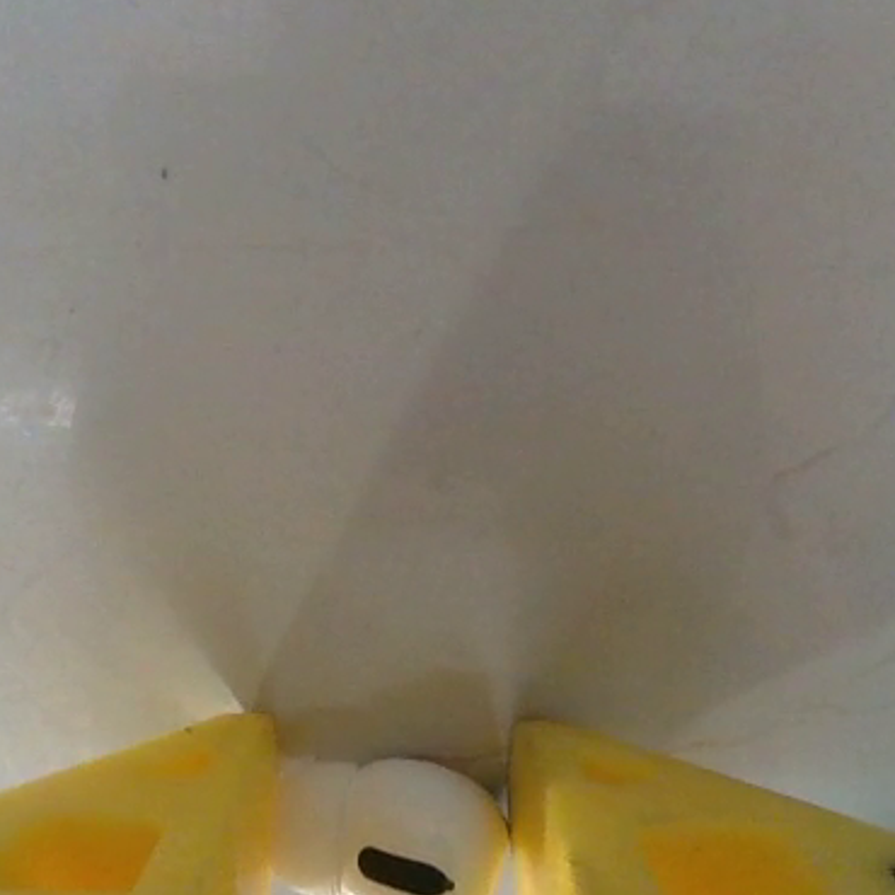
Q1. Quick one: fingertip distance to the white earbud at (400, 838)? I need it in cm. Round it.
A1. 1

